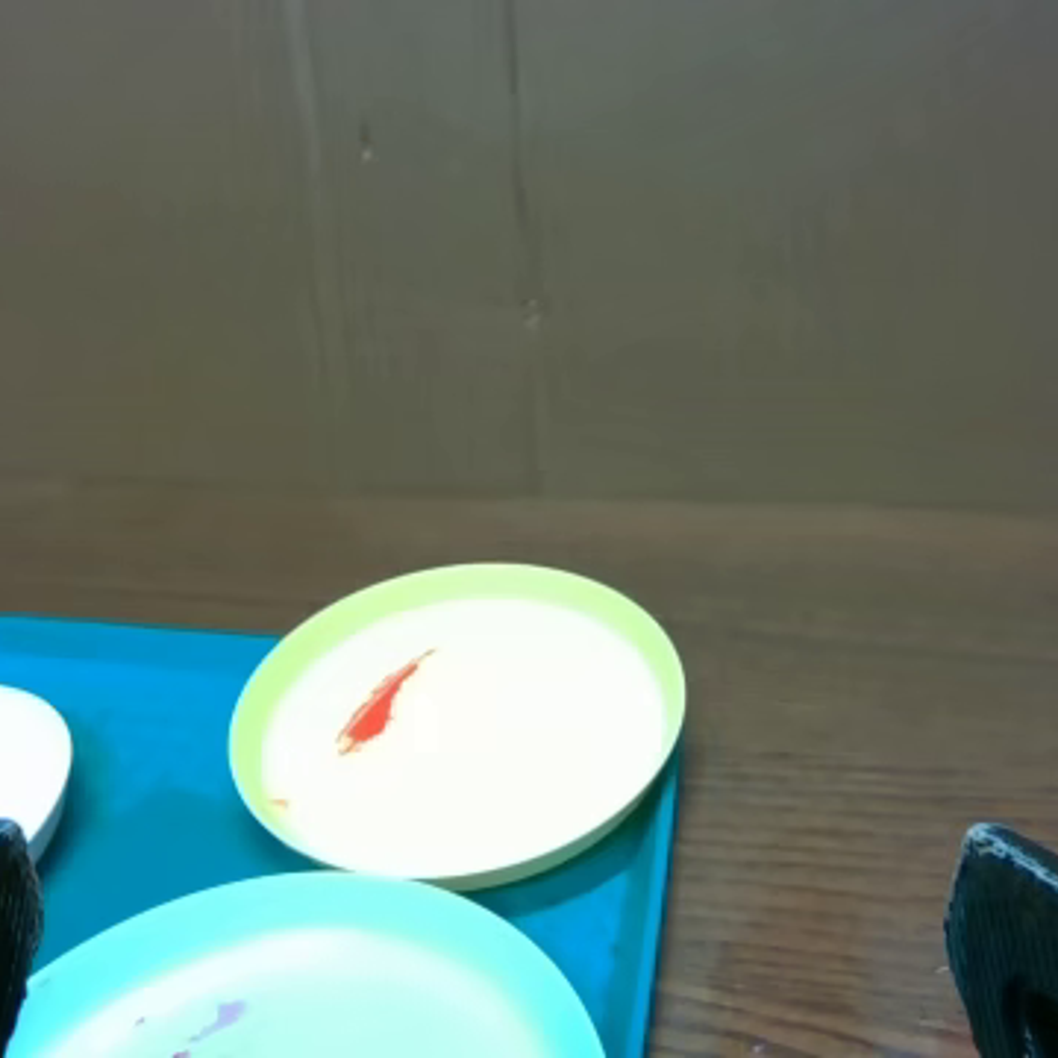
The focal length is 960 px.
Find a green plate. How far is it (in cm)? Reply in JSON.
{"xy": [459, 715], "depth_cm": 41.1}
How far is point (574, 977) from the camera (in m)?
0.30
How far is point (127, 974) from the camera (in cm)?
29.6
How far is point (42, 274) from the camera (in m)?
0.70
